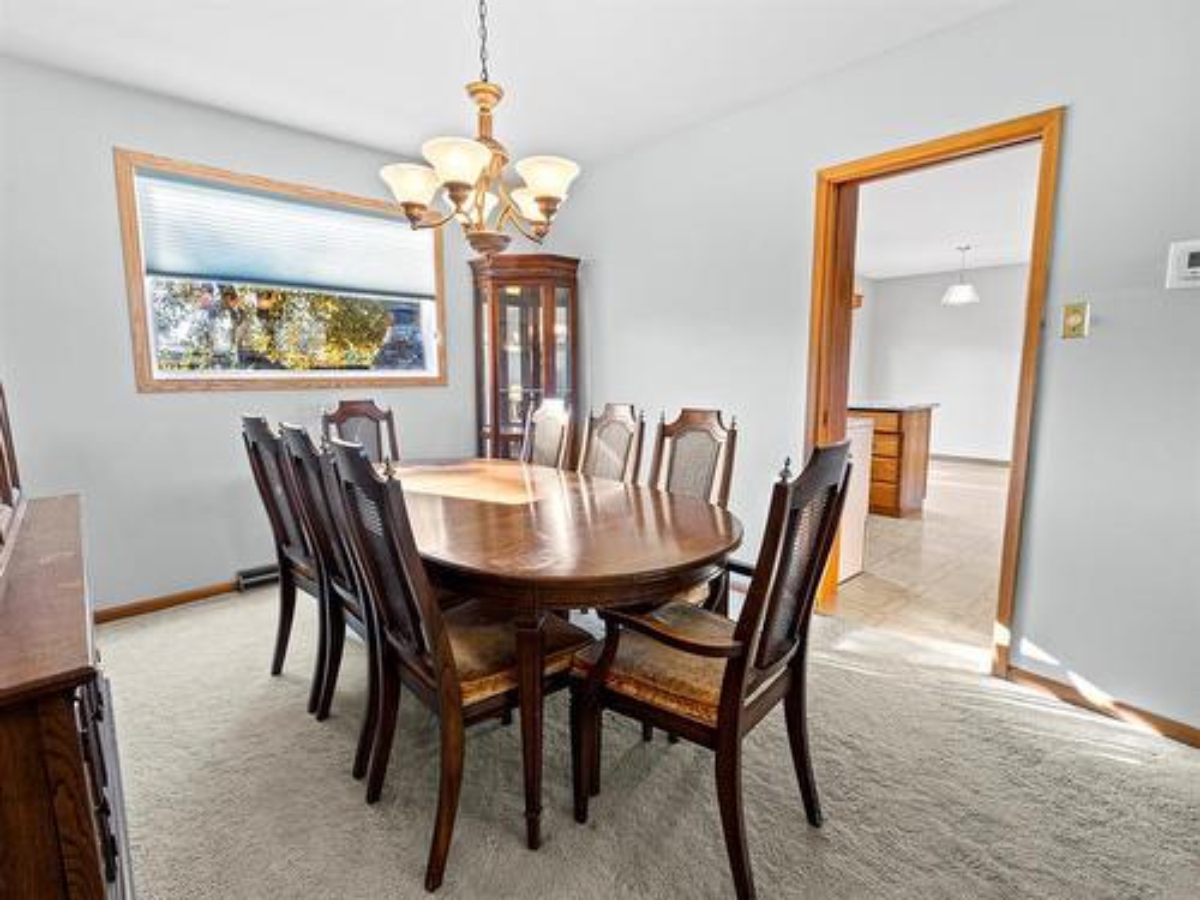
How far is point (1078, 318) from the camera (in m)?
2.113
